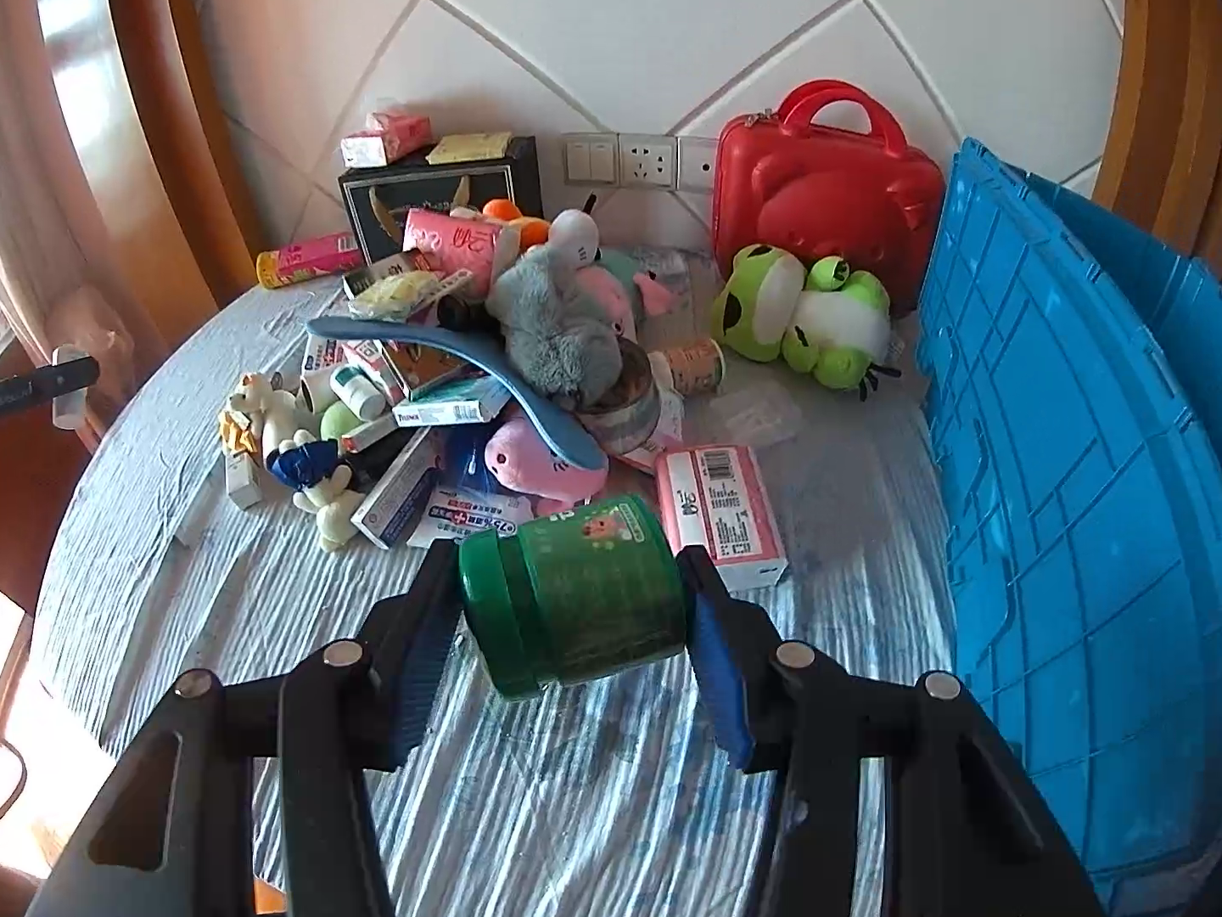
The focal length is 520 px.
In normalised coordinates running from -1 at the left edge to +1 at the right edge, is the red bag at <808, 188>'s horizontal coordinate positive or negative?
Positive
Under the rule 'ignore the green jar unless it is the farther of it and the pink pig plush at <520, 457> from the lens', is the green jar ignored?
Yes
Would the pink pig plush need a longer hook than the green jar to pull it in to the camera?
Yes
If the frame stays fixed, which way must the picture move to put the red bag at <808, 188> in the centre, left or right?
Left
